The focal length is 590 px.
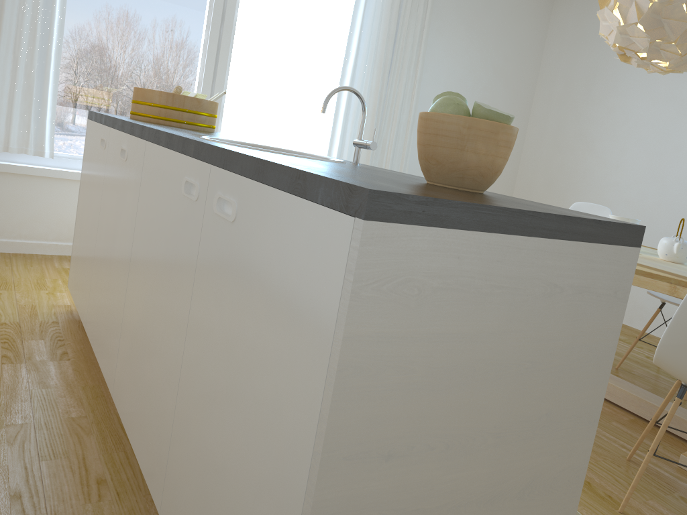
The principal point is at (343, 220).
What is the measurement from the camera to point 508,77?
5418mm

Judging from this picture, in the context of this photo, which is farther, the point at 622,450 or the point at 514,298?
the point at 622,450

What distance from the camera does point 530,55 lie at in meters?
5.50

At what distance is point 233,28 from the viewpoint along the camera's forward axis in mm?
4129

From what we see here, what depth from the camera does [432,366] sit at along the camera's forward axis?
0.86 meters

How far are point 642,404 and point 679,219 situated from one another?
7.08ft

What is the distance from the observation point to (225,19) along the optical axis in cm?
407

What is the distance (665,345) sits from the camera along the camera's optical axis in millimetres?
1855

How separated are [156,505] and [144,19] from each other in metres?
3.27

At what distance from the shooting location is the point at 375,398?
81 cm

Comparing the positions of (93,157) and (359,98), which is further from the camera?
(93,157)

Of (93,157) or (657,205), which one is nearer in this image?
(93,157)

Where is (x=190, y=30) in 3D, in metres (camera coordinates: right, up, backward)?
(-1.03, 1.28, -4.00)

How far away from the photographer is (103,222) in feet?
7.27

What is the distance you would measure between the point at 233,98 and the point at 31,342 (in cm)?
235

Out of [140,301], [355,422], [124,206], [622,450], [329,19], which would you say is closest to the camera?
[355,422]

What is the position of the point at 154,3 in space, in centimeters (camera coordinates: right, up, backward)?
(-123, 141, -385)

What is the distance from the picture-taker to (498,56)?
531 centimetres

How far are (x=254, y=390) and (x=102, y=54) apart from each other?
3376 mm

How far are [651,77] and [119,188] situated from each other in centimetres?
424

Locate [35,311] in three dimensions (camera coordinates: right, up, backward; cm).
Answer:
(-142, -42, -274)

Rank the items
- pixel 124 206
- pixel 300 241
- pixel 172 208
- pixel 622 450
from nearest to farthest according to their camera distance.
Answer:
pixel 300 241
pixel 172 208
pixel 124 206
pixel 622 450

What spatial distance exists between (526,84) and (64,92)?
3.94 m
